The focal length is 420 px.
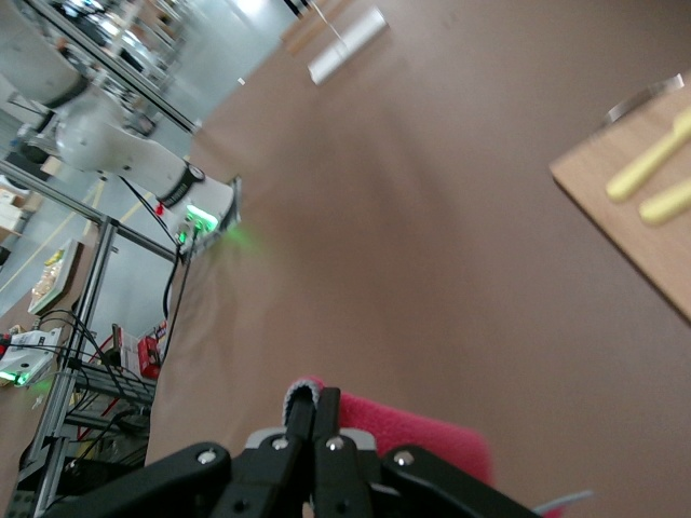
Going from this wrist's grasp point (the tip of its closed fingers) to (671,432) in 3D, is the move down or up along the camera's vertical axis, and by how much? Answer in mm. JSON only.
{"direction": "down", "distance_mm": 90}

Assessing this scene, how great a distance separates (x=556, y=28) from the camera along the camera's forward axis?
67.7 cm

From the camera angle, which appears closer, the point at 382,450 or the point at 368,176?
the point at 382,450

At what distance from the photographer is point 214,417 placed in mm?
741

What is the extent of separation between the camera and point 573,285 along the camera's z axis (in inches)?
18.45

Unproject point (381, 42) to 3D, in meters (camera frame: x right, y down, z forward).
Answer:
(0.082, -0.538, 1.023)

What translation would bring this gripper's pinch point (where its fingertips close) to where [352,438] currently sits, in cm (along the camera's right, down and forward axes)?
(1.2, -0.7, -4.0)

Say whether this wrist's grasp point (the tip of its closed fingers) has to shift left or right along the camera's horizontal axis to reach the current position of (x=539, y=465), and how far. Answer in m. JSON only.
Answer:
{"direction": "right", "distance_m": 0.199}

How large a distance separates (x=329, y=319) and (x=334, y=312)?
1.4 cm

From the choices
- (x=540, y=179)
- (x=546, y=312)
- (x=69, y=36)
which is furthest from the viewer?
(x=69, y=36)

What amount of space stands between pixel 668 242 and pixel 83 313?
1.698m

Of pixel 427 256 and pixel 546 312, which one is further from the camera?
pixel 427 256

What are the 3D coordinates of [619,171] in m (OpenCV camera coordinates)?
(0.318, -0.106, 0.486)

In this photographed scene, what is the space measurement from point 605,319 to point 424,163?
38.9cm

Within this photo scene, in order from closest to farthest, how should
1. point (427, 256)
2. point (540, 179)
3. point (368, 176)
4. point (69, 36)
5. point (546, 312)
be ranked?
point (546, 312) → point (540, 179) → point (427, 256) → point (368, 176) → point (69, 36)

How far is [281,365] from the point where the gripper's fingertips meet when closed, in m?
0.556

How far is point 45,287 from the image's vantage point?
169.7 centimetres

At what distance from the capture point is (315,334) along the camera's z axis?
683mm

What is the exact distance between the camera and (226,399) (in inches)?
29.23

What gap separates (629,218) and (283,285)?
561mm

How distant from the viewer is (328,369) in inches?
24.86

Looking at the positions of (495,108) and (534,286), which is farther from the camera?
(495,108)

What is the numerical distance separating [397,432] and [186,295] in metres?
0.960

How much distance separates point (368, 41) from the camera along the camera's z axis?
42.05 inches

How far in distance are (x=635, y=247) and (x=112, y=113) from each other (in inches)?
37.48

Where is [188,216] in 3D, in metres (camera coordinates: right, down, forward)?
(-0.398, -0.111, 1.039)

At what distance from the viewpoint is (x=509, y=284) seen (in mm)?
518
